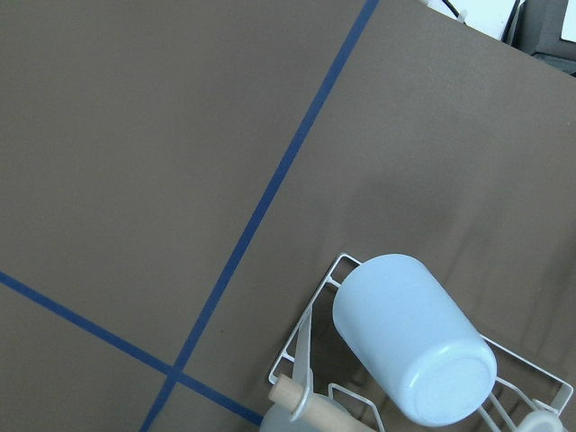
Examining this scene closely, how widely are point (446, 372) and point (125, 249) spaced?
0.967ft

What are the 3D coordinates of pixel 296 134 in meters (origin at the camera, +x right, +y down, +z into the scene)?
(0.007, -0.072, 0.375)

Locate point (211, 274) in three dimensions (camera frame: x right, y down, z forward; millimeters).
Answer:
(-71, 55, 382)

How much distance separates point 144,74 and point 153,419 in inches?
12.62

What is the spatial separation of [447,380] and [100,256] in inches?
12.41

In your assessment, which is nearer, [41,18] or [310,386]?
[310,386]

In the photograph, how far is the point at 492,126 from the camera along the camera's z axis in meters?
0.363

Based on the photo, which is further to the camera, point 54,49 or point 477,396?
point 54,49

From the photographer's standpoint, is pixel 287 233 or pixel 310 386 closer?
pixel 310 386

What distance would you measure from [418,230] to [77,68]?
34.7 cm

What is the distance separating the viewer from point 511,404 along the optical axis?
1.196 ft

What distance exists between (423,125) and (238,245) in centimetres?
19.7

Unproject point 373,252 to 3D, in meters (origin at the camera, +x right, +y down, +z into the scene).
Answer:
(0.075, 0.034, 0.372)

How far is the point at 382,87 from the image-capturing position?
0.369 m

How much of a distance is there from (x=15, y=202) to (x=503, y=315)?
1.506 ft

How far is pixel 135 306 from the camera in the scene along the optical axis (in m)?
0.387

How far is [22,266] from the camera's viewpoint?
39.4cm

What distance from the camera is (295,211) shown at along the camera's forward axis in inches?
14.80

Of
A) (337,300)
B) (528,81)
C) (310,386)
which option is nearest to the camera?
(310,386)

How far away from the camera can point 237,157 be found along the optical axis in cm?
37.9

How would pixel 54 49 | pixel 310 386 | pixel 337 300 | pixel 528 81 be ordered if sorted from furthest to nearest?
pixel 54 49, pixel 528 81, pixel 337 300, pixel 310 386

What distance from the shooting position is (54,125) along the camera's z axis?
1.280 feet

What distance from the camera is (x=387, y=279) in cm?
25.7
